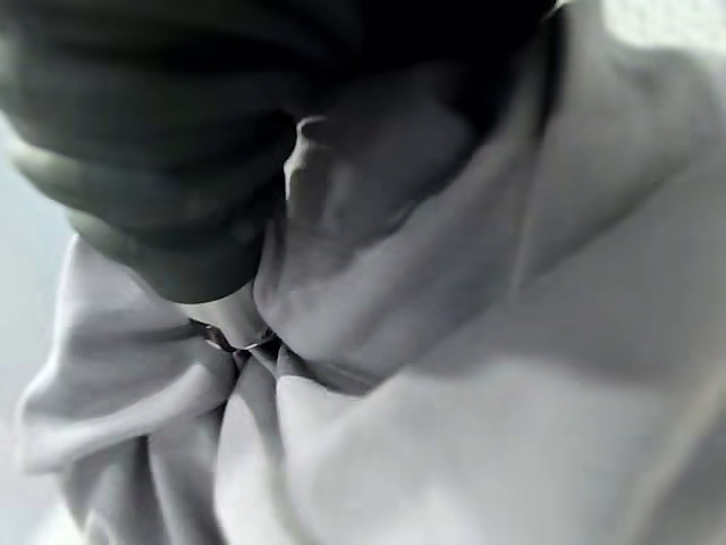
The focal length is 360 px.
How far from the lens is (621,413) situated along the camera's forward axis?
0.06 metres

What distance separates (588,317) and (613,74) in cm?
4.4

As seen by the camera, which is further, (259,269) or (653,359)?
(259,269)

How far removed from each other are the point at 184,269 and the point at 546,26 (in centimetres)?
8.4

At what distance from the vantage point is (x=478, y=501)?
65 millimetres

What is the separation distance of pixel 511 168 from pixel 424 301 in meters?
0.03

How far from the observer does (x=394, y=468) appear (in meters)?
0.07

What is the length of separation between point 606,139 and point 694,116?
0.058ft

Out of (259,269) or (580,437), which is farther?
(259,269)

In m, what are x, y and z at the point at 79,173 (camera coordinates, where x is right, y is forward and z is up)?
(-0.044, 0.059, 0.019)

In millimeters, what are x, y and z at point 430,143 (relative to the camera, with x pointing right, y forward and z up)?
(16, 68, 28)

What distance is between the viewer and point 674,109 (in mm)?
65

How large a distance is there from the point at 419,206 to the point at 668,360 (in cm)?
5.0

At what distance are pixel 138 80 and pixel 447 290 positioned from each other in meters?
0.06

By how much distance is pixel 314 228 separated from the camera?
0.08 meters

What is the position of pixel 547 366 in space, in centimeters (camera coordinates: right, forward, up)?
(3.7, 6.6, -1.4)

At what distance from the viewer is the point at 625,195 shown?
0.07 m

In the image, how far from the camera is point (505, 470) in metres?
0.06

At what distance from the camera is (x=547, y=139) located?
2.62 inches

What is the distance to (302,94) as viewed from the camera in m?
0.06
